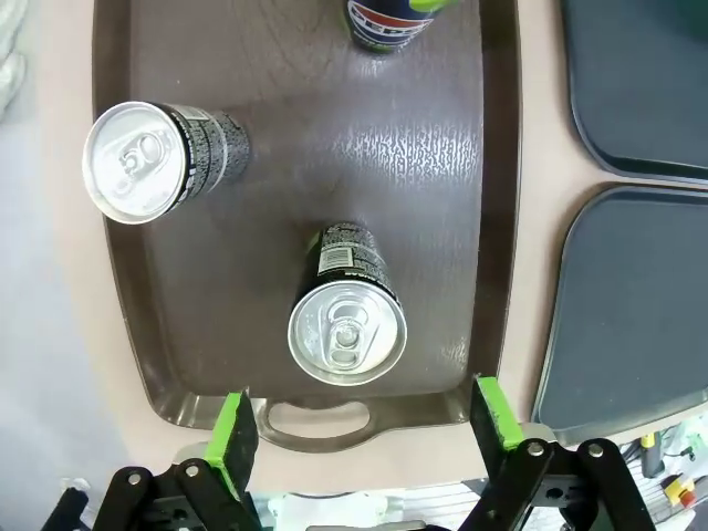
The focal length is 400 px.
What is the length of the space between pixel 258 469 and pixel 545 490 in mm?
339

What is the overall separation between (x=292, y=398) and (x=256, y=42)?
27.7 centimetres

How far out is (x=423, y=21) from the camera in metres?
0.16

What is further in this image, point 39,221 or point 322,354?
point 39,221

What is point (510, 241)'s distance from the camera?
0.26 m

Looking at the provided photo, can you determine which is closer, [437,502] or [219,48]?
[219,48]

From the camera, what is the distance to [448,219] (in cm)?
27.6

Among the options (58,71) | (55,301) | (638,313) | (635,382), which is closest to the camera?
(58,71)

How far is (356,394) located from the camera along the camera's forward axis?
1.076 feet

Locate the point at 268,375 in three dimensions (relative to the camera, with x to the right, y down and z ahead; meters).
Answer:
(-0.077, 0.074, 0.318)

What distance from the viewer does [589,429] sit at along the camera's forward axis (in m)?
0.37

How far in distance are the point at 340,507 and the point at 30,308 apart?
47.6 cm

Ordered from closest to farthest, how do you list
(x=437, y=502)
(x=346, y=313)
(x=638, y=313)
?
(x=346, y=313) → (x=638, y=313) → (x=437, y=502)

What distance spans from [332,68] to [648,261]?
31.2 centimetres

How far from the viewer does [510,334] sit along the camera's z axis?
0.32 metres

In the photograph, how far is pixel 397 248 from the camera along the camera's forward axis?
11.09 inches

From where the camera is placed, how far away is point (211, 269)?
0.28 meters

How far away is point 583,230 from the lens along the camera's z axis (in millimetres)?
283

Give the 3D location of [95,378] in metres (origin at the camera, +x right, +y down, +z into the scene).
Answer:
(-0.254, 0.089, 0.316)

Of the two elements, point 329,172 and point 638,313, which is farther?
point 638,313

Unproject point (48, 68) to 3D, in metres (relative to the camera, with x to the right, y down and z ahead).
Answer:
(-0.247, -0.171, 0.208)

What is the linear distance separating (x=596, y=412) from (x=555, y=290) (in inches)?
6.73

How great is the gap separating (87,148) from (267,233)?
14.8cm
